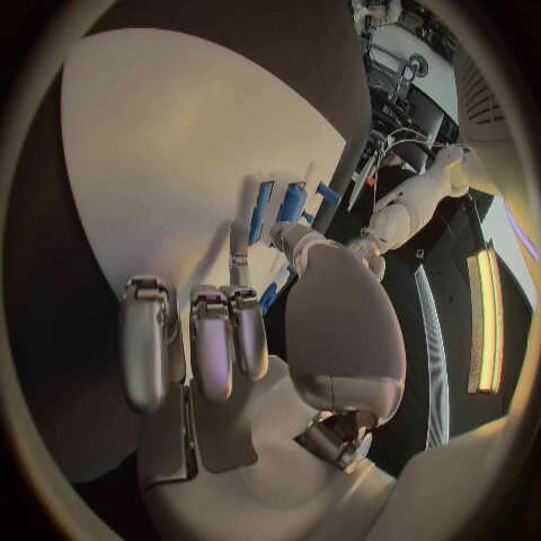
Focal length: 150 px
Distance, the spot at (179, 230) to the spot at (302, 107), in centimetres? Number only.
14.6
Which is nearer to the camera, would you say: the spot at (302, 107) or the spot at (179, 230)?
spot at (179, 230)
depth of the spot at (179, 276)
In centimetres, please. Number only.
11.4
